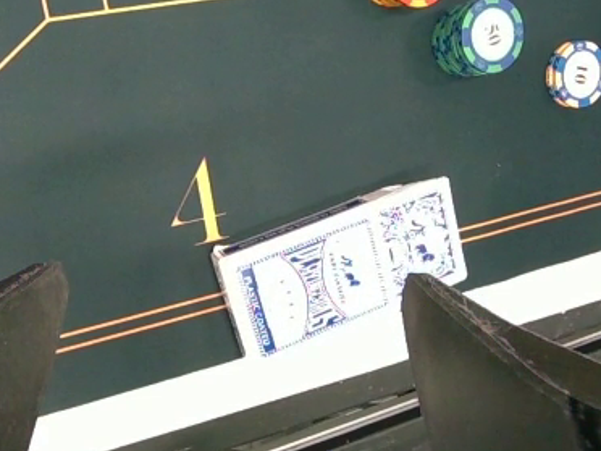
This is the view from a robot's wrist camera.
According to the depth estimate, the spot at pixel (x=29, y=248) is 29.6 cm from the camera.
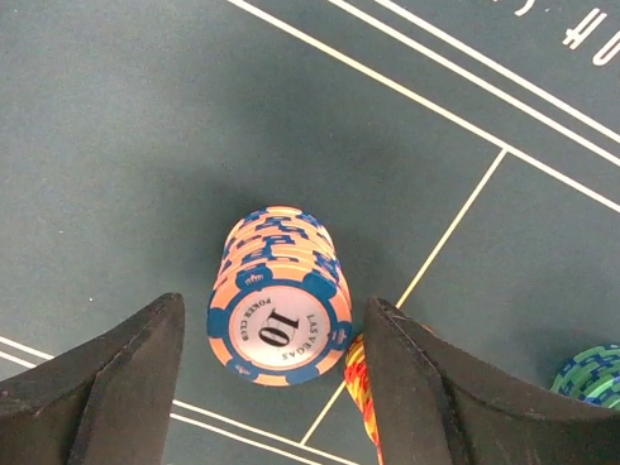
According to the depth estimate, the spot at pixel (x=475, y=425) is 6.6 cm from the camera.
